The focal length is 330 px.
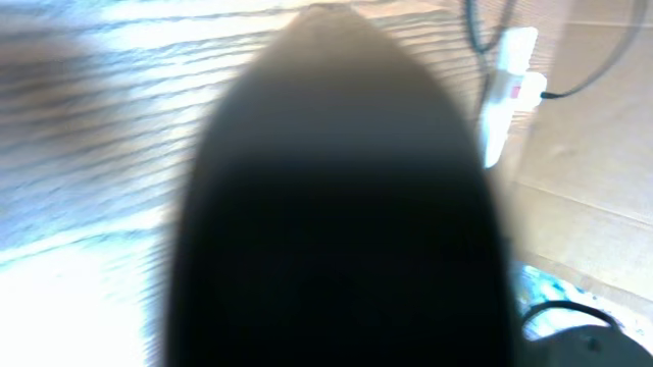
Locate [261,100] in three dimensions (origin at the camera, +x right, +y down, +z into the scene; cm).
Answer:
(-3.8, -4.9, 19.3)

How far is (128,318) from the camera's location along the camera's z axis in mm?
178

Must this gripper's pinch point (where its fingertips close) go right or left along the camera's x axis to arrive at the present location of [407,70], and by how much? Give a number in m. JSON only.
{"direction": "right", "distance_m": 0.073}

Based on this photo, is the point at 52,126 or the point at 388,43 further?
the point at 388,43

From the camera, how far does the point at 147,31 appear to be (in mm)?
139

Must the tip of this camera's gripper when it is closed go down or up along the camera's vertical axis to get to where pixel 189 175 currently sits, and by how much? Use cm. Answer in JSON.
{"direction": "up", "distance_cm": 3.8}

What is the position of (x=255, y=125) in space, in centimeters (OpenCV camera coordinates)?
(-4.2, -3.4, 19.2)

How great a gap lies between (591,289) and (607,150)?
32.5cm

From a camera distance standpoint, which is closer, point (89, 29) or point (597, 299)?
point (89, 29)

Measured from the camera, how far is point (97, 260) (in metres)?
0.156

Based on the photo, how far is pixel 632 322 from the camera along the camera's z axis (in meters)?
0.738

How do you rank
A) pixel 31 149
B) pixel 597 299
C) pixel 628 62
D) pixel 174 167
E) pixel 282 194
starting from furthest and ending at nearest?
pixel 597 299 > pixel 628 62 > pixel 282 194 > pixel 174 167 > pixel 31 149

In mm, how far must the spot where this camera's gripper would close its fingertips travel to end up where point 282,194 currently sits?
102

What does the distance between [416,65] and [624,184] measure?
27.47 inches

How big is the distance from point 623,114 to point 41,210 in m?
0.946

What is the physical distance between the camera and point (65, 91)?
0.126 m

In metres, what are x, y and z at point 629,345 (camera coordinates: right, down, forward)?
(0.155, 0.082, 0.169)

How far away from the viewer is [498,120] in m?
0.488

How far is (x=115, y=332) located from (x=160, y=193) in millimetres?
81

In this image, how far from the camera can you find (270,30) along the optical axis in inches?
7.22

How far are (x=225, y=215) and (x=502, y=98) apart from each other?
1.442ft

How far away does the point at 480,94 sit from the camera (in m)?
0.455

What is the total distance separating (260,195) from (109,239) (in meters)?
0.075

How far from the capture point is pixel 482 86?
0.451 meters

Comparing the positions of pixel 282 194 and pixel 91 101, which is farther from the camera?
pixel 282 194

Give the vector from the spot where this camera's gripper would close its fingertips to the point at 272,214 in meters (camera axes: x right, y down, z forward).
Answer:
(-0.029, -0.017, 0.091)

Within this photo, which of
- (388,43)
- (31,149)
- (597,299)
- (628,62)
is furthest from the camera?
(597,299)
